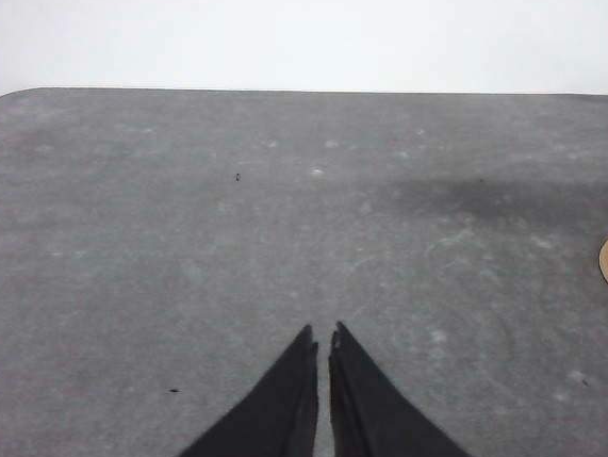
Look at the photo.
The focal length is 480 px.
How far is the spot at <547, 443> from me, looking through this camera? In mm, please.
228 mm
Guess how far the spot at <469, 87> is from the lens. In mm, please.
703 mm
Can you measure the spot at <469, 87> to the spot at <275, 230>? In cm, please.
46.2 cm
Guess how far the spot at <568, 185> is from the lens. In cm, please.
45.7 cm
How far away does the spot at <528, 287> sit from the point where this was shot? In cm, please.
32.8 cm
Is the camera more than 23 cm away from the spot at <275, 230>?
yes
